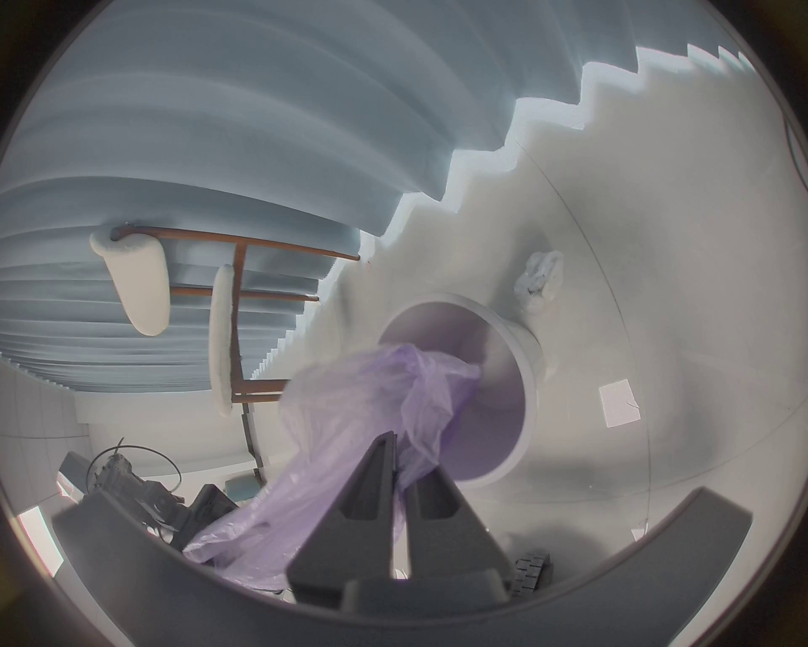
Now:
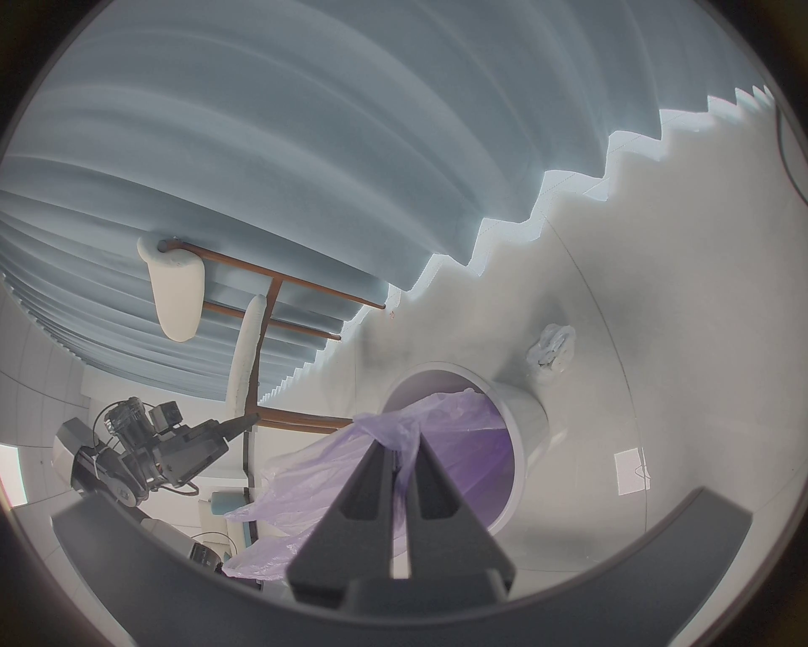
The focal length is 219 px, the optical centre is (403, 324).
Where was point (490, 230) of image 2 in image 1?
[463, 161]
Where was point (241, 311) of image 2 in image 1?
[210, 287]
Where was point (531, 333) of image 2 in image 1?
[516, 263]
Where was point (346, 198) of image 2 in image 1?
[304, 142]
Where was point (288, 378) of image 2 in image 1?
[273, 351]
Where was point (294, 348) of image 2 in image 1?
[272, 317]
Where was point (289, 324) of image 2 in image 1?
[262, 292]
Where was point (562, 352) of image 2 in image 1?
[552, 277]
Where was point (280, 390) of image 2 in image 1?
[268, 363]
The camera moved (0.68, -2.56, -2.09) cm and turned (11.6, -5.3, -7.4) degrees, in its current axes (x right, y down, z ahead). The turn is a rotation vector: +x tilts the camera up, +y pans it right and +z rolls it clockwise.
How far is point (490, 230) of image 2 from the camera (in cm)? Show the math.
Same point in image 1: (463, 161)
Lens distortion: too large to triangulate
Depth by eye ≈ 52.9 cm
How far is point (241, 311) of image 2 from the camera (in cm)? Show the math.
Same point in image 1: (210, 287)
Lens distortion: too large to triangulate
Depth by eye ≈ 72.3 cm
